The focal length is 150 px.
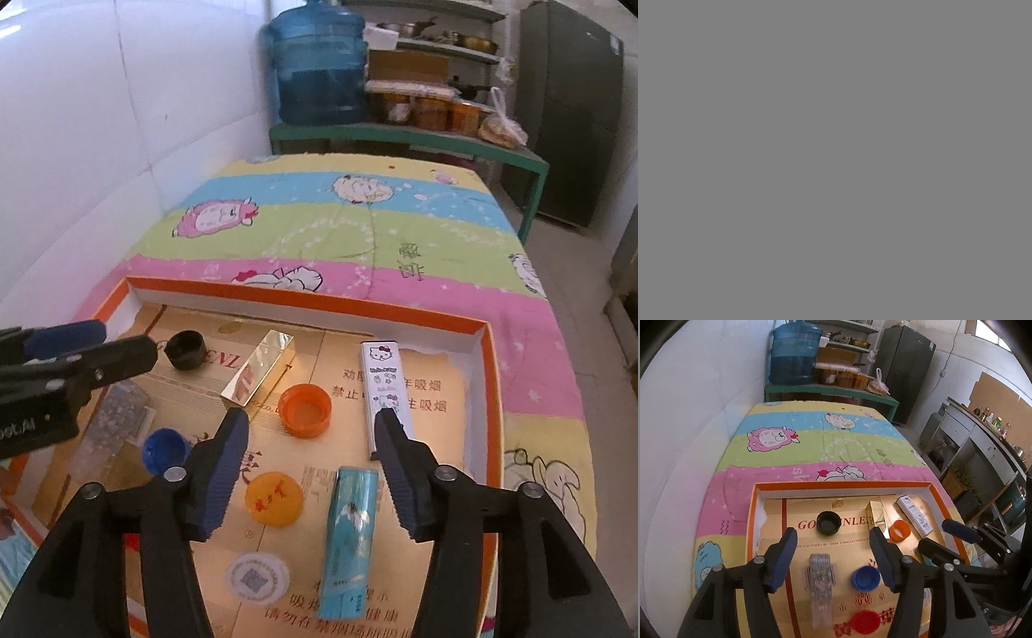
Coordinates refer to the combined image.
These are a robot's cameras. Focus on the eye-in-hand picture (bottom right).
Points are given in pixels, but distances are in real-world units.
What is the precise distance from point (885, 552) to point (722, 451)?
1.125 feet

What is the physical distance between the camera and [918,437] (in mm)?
1804

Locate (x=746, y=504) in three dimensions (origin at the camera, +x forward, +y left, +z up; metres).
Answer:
(0.185, 0.124, -0.019)

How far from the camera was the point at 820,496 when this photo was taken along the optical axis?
8.32 inches

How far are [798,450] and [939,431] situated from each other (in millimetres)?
1404

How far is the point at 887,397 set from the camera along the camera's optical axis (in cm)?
79.9

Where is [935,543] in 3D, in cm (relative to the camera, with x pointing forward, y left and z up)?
(12.1, -10.2, -5.3)

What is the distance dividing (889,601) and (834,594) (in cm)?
6.8

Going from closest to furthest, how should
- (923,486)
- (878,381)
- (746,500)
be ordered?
(746,500)
(923,486)
(878,381)

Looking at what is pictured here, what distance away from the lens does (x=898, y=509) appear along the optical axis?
226 mm

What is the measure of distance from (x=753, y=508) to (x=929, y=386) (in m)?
2.388

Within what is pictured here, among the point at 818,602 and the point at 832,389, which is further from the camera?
the point at 832,389

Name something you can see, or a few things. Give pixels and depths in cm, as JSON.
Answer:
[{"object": "blue bottle cap", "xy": [866, 576], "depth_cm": 14.3}, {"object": "black bottle cap", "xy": [828, 523], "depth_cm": 18.7}]

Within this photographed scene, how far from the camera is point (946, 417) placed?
0.941 metres

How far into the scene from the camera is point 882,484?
0.721 ft

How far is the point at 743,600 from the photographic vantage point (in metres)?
0.108

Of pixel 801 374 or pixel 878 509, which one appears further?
pixel 801 374

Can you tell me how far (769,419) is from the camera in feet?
1.164
